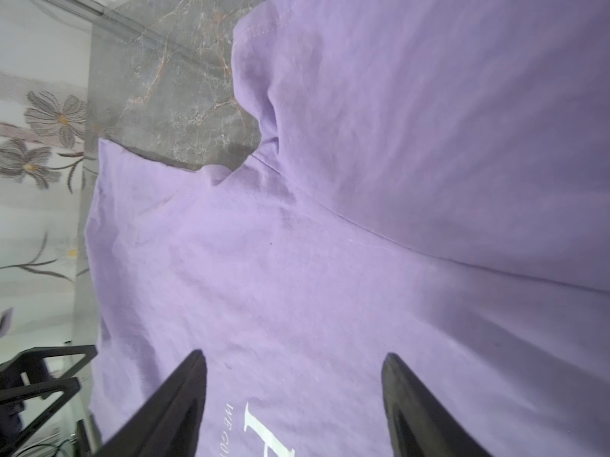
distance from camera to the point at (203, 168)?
about 0.213 meters
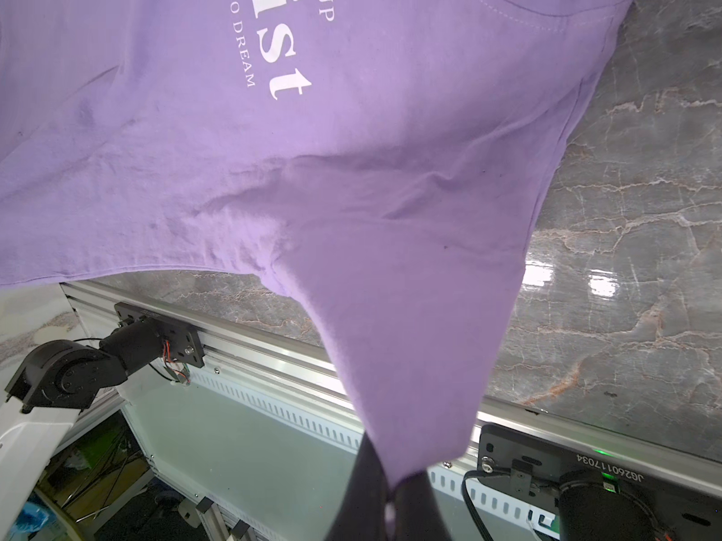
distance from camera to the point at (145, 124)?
about 0.338 meters
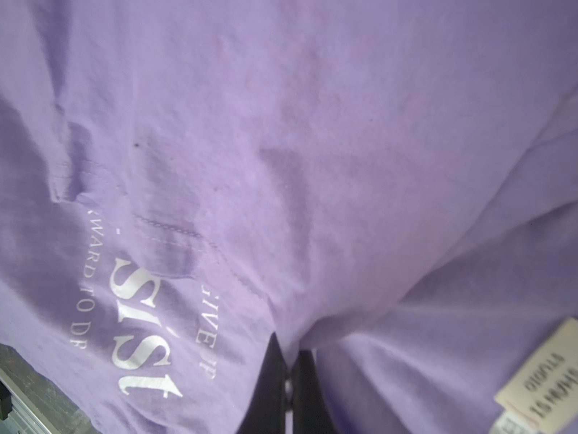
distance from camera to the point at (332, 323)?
about 0.098 meters
